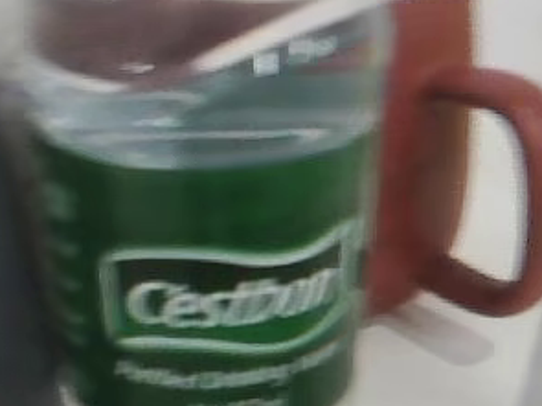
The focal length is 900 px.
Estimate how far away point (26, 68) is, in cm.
13.6
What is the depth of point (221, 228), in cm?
13.6
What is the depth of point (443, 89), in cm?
20.2
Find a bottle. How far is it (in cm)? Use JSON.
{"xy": [204, 67], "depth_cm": 12.6}
